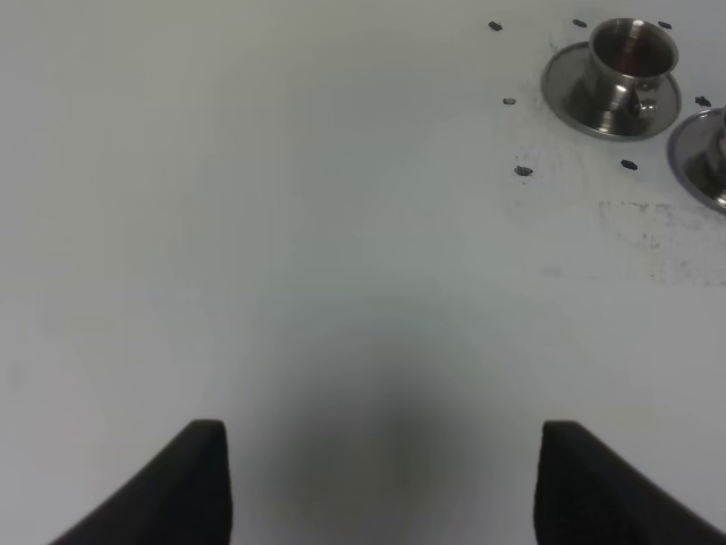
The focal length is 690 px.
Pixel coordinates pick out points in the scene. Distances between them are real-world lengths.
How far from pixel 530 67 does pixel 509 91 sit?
0.03m

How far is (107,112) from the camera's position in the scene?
1.475 feet

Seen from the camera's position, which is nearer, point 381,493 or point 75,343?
point 381,493

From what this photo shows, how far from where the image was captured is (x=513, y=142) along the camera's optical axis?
45.4 centimetres

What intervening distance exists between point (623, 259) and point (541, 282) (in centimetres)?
5.4

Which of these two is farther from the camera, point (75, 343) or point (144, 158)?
point (144, 158)

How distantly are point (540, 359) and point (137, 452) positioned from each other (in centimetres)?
20.8

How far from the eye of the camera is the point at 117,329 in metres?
0.36

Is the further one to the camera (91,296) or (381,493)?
(91,296)

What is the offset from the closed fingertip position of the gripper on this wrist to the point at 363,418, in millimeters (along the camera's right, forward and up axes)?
(-6, 221, -41)

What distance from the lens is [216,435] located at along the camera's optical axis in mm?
112

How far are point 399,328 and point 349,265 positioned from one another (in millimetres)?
49

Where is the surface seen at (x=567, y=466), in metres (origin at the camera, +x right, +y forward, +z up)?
(0.030, 0.106, -0.029)

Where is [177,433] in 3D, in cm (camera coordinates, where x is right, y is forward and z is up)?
(-9.3, 33.5, -7.6)

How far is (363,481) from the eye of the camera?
1.074 ft

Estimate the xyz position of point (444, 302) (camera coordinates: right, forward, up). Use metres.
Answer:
(0.042, 0.384, -0.014)

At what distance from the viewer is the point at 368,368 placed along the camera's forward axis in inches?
14.16

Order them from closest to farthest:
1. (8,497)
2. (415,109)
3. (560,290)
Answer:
1. (8,497)
2. (560,290)
3. (415,109)

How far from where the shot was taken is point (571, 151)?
45.2 cm

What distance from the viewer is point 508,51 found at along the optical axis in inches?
19.79

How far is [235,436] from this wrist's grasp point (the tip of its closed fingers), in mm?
228

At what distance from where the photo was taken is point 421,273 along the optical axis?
39.4 cm

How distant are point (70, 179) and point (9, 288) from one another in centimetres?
7.9

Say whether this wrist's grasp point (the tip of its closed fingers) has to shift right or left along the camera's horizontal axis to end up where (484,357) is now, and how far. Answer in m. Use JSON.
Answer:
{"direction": "right", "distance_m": 0.058}

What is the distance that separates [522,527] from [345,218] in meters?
0.20

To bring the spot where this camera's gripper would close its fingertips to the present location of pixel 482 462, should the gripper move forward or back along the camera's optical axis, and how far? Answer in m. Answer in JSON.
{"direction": "forward", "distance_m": 0.212}

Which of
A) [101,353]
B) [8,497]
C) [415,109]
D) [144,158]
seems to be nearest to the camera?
[8,497]
